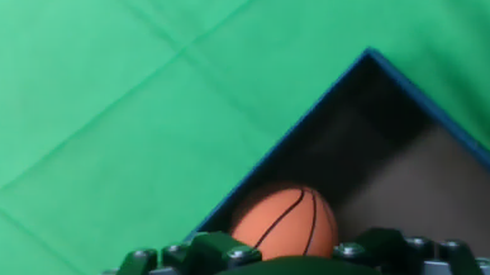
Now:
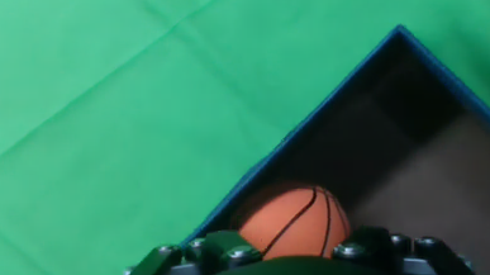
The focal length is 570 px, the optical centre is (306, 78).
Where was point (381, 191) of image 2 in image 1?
[365, 193]
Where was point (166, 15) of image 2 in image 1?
[175, 40]
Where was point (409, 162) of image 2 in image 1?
[389, 167]
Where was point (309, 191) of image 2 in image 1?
[297, 191]
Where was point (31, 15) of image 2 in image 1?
[58, 42]
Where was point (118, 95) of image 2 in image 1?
[134, 111]
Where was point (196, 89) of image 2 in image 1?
[202, 104]
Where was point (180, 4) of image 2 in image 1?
[187, 29]
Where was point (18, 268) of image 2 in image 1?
[48, 264]
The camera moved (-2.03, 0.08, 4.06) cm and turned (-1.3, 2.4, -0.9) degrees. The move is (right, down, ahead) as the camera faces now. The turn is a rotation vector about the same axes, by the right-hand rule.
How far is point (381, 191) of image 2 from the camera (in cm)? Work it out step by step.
In image 1: (365, 193)
Lens distortion: small
Corrected for the turn = (365, 193) rotated by (1.3, -2.4, 0.9) degrees = (339, 180)
Shift in x = 339 - 381 = -42 px
Pixels from centre = 339 - 306 = 33 px
Depth = (focal length * move right - pixels from centre * move ahead) / shift = (570 * (-2.03) - 33 * 4.06) / (-42) = (-1157.1 - 133.98) / (-42) = -1291.08 / (-42) = 30.7 cm
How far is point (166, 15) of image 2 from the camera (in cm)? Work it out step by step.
In image 1: (175, 40)
Lens distortion: small
Corrected for the turn = (175, 40) rotated by (1.3, -2.4, 0.9) degrees = (150, 24)
Shift in x = 150 - 166 = -16 px
Pixels from centre = 150 - 306 = -156 px
Depth = (focal length * move right - pixels from centre * move ahead) / shift = (570 * (-2.03) - (-156) * 4.06) / (-16) = (-1157.1 - (-633.36)) / (-16) = -523.74 / (-16) = 32.7 cm
